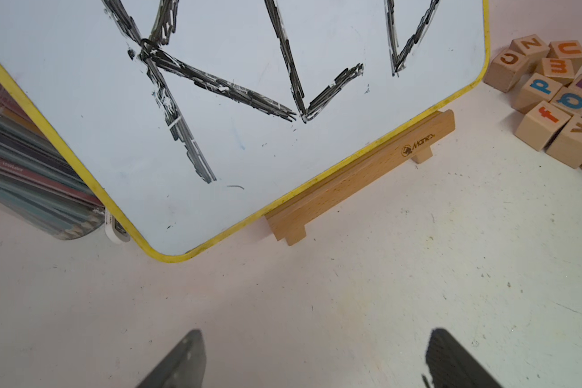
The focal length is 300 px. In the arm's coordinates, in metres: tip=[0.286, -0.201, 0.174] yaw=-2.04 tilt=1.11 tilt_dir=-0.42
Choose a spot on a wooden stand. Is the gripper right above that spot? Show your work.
Wooden stand: pixel (359, 183)
Where the gripper would land: (336, 385)
Error right in the image ~ 0.027 m
Error up in the image ~ 0.133 m
Image right, in the arm's axes = (cos(yaw), sin(yaw)) = (cos(-2.04), sin(-2.04)) = (-0.452, -0.892)
Image up, in the arm's axes = (-sin(yaw), cos(yaw)) = (0.892, -0.452)
Move = error right * image right + error up * image up = 0.027 * (-0.452, -0.892) + 0.133 * (0.892, -0.452) = (0.106, -0.084) m
Target = tip + move = (0.286, -0.201) + (0.106, -0.084) = (0.392, -0.285) m
Distance to move = sqrt(0.106**2 + (-0.084)**2) = 0.135 m
Lined up (within 0.02 m)? 0.135 >= 0.02, so no
